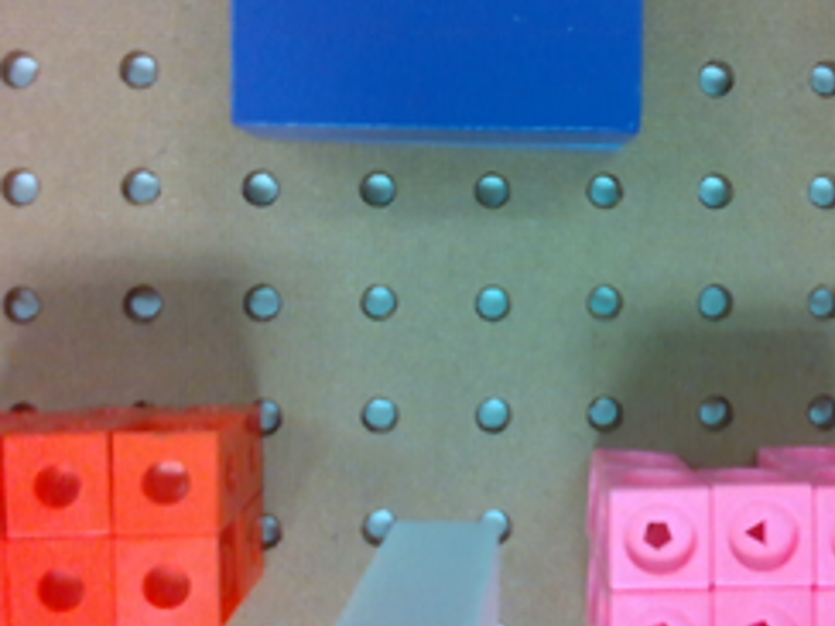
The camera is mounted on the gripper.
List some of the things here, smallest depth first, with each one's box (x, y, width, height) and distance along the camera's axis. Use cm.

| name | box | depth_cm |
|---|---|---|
| red cube block | [3, 428, 110, 109] | 19.7 |
| red cube block | [113, 407, 151, 130] | 19.7 |
| pink cube block | [702, 469, 112, 116] | 20.3 |
| pink cube block | [592, 465, 120, 123] | 20.6 |
| red cube block | [233, 496, 31, 103] | 22.0 |
| pink cube block | [585, 448, 103, 86] | 22.8 |

